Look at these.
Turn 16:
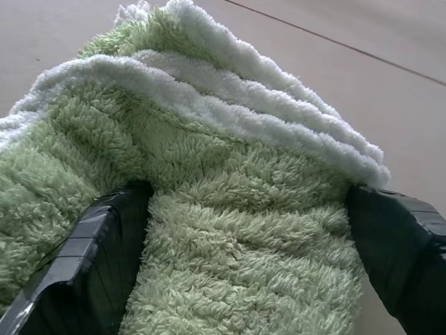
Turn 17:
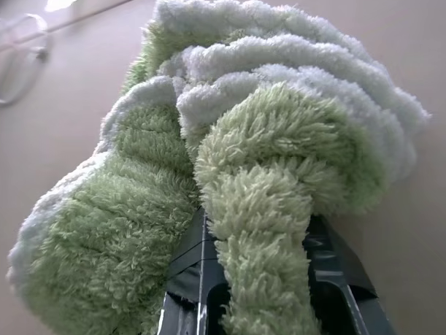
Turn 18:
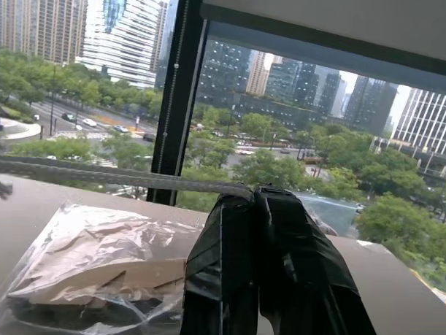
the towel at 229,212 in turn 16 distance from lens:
8 cm
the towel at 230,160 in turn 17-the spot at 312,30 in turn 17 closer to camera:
The towel at 230,160 in turn 17
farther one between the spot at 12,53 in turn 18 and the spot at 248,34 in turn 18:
The spot at 12,53 in turn 18
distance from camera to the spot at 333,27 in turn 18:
57 cm
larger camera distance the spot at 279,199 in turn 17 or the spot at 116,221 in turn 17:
The spot at 116,221 in turn 17
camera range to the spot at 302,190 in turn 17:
6 cm
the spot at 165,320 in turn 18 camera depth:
26 cm
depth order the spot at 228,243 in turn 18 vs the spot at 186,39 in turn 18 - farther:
The spot at 186,39 in turn 18
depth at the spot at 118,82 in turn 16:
8 cm
